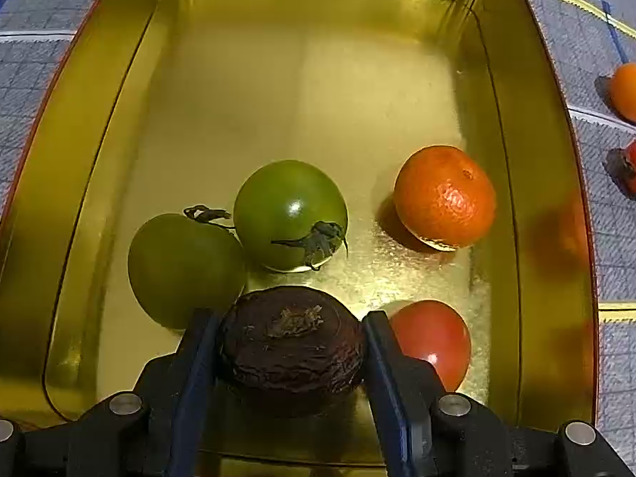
Q1. With scissors working down from the picture's top, which of the green tomato located at 291,218 or the dark brown fruit located at 291,346 do they reach first?
A1. the green tomato

Q2. Looking at the front of a transparency of this image, is the green tomato located at 291,218 on the right or left of the red tomato located at 429,330?
A2. left

Q3. In a top-to-bottom list of what's in the photo, would the green tomato located at 291,218 be placed after the red tomato located at 429,330?
A3. no

Q4. If this photo were mirrored horizontally, would the red tomato located at 429,330 appear to the left or right of the green tomato located at 291,218?
A4. left

